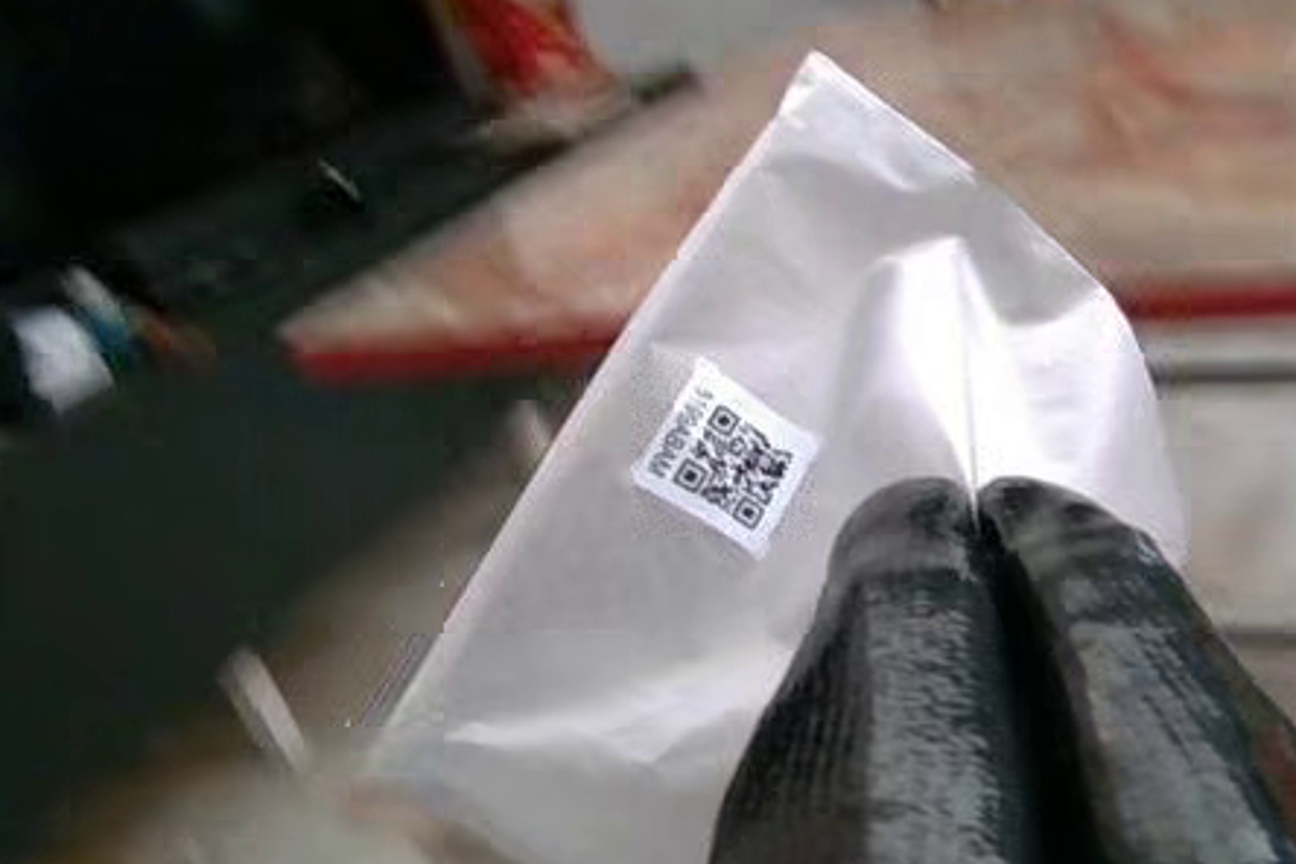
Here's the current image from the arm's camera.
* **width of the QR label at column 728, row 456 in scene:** 1.4 cm
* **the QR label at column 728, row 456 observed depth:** 11.4 cm
